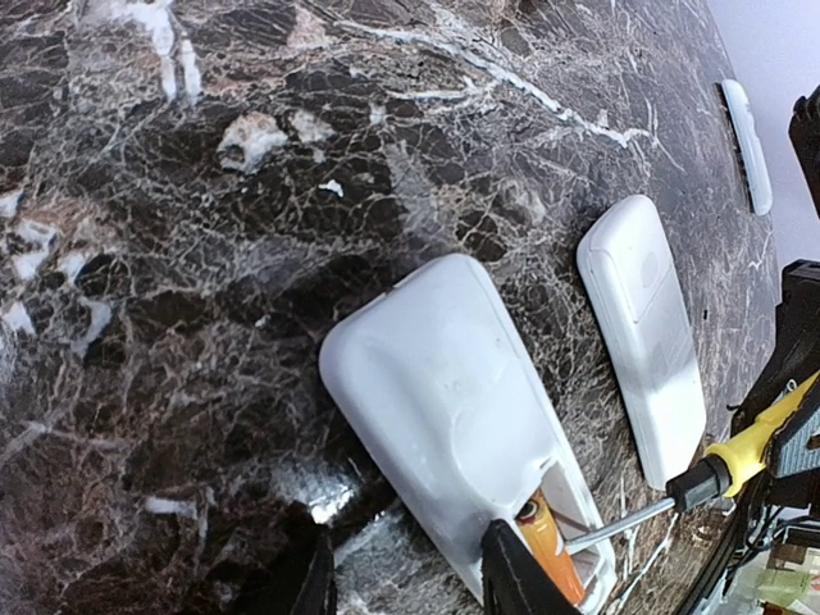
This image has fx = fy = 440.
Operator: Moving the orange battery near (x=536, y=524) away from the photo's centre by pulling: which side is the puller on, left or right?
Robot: Right.
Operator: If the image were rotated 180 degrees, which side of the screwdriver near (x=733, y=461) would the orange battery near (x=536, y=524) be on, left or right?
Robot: Right.
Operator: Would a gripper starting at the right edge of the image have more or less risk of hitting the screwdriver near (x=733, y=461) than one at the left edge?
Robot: More.
